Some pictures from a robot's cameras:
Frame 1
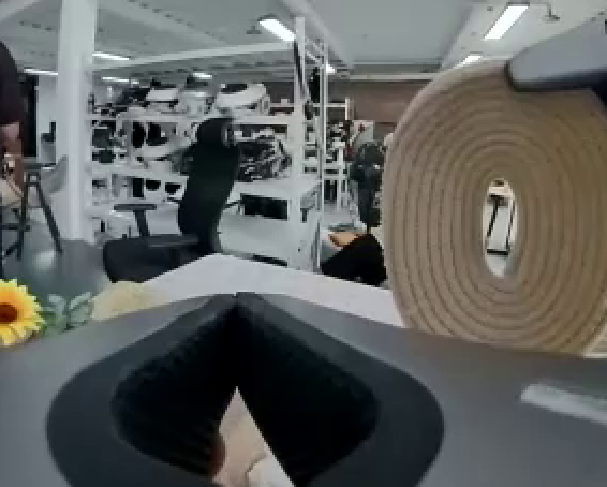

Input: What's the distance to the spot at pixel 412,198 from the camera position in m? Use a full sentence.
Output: Along the camera's viewing axis, the spot at pixel 412,198 is 0.23 m out.
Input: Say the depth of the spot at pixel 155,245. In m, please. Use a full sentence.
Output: The camera sees the spot at pixel 155,245 at a depth of 1.23 m.
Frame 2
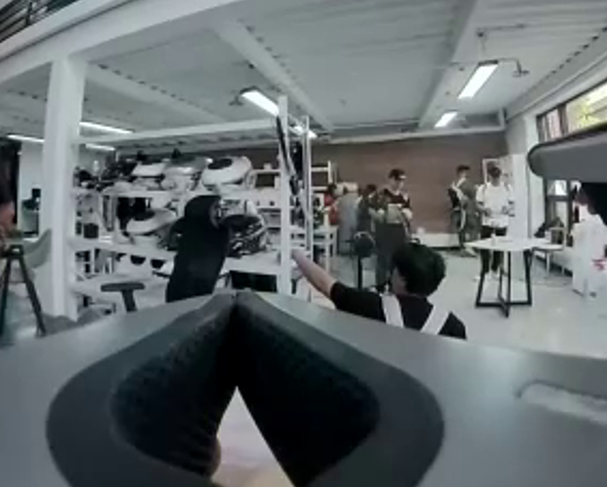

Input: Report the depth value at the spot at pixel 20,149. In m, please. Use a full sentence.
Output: Seen from the camera, the spot at pixel 20,149 lies at a depth of 5.28 m.
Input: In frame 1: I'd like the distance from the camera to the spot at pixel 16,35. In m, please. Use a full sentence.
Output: The picture puts the spot at pixel 16,35 at a depth of 2.96 m.
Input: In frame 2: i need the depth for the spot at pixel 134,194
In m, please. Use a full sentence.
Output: Judging by eye, the spot at pixel 134,194 is 2.07 m from the camera.
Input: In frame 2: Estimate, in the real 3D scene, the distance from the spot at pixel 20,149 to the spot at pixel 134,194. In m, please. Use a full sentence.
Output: The actual distance between the spot at pixel 20,149 and the spot at pixel 134,194 is close to 6.11 m.
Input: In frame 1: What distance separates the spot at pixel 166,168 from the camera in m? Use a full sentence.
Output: The camera is separated from the spot at pixel 166,168 by 2.16 m.
